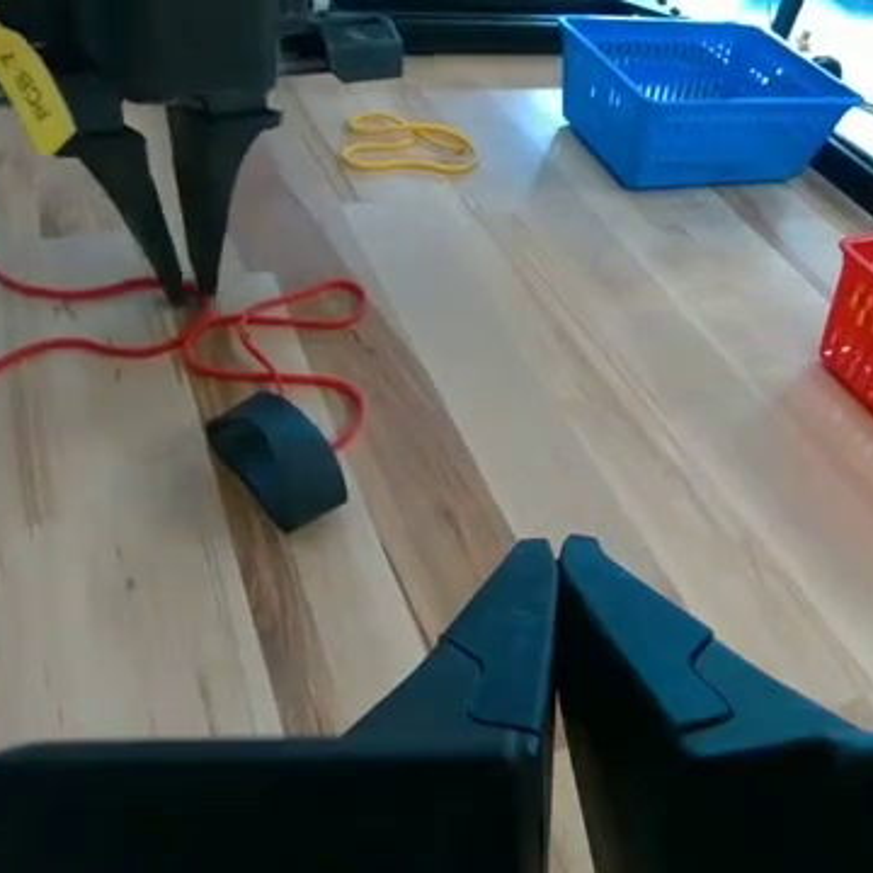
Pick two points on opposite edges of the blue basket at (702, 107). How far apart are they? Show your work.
Real size: about 16.8 cm
Opposite edges: (563, 103), (859, 103)
Size in the image = 859 - 563 = 296 px
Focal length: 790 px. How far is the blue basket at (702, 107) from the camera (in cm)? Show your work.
Distance from the camera = focal length * real size / size in the image = 790 * 16.8 / 296 = 44.8 cm
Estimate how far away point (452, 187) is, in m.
0.416
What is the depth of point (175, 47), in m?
0.213
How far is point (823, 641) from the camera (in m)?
0.257
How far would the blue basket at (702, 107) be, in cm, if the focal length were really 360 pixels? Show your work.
Distance from the camera = focal length * real size / size in the image = 360 * 16.8 / 296 = 20.4 cm
